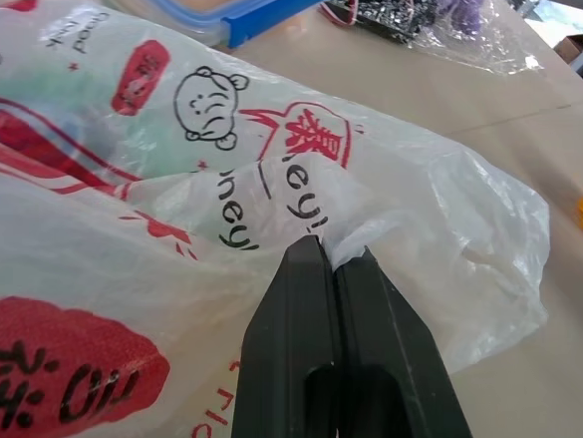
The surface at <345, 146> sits 13.6cm from the camera.
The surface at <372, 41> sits 39.5cm from the camera.
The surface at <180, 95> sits 16.4cm from the camera.
